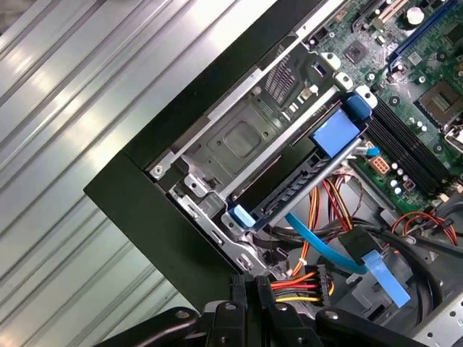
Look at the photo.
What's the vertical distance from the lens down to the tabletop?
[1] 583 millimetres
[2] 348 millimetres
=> 2
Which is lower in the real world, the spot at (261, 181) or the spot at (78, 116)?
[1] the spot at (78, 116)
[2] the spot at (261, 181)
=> 1
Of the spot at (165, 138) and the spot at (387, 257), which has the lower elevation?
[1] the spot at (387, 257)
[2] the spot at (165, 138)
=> 1
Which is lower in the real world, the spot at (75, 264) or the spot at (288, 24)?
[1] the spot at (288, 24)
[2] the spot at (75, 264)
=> 2
